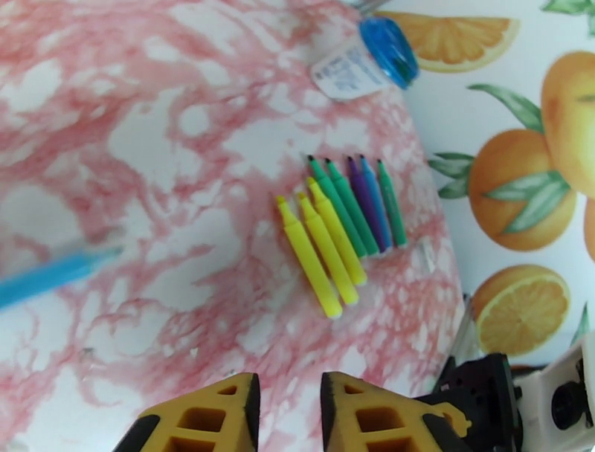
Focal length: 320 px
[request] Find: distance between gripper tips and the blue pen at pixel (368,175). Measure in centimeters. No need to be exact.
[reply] I'd put it at 31 cm.
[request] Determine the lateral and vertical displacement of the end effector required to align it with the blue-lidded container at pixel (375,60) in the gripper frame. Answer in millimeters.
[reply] To line the gripper up with the blue-lidded container at pixel (375,60) in its own frame, it should move 86 mm to the right and 111 mm up.
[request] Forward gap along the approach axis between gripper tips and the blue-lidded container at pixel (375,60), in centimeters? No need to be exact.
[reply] It's 27 cm.
